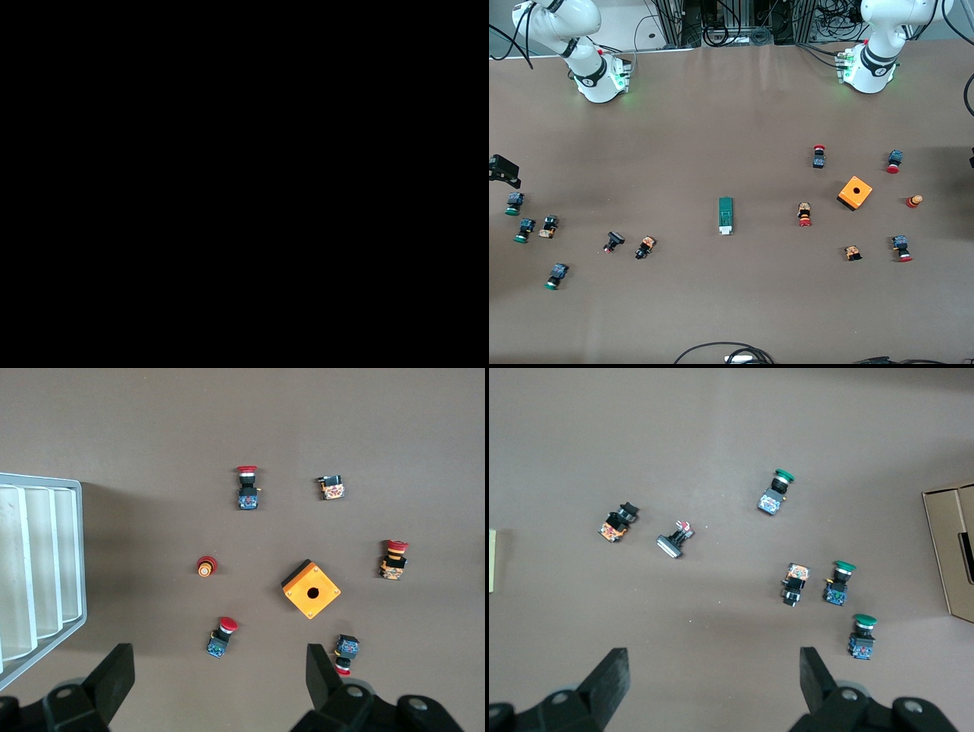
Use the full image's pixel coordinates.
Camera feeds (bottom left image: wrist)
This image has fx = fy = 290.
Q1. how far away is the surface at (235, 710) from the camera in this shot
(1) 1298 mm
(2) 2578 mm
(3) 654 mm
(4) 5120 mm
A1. (3) 654 mm

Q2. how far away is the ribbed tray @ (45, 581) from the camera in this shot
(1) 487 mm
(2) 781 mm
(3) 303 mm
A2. (1) 487 mm

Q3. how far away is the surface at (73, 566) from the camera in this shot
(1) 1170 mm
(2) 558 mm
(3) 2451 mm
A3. (2) 558 mm

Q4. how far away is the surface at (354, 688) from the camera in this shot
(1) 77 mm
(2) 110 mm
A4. (2) 110 mm

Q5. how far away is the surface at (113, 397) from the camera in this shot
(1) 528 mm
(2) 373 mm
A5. (1) 528 mm

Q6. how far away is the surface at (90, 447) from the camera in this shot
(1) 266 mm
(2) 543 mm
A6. (2) 543 mm

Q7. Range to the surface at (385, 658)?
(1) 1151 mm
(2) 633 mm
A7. (2) 633 mm

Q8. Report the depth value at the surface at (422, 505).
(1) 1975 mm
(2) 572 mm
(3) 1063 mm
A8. (2) 572 mm

